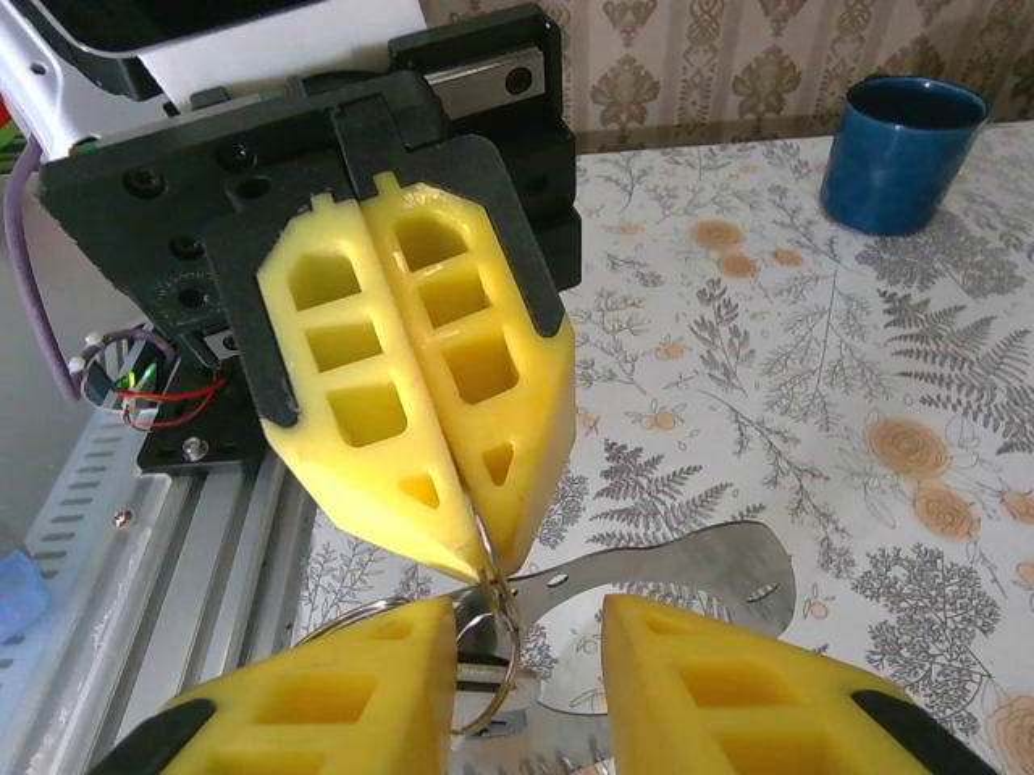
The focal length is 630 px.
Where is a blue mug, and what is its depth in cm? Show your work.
Position in the image: (907, 133)
Endpoints: (878, 235), (924, 78)
Size in pixels = √((924 - 878)² + (235 - 78)²) = 164 px
Actual size ≈ 11.6 cm
Distance from the camera = focal length · actual size / size in pixels = 630 · 11.6 / 164 = 44.6 cm
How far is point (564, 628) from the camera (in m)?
0.28
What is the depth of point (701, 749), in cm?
5.5
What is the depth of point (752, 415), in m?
0.36
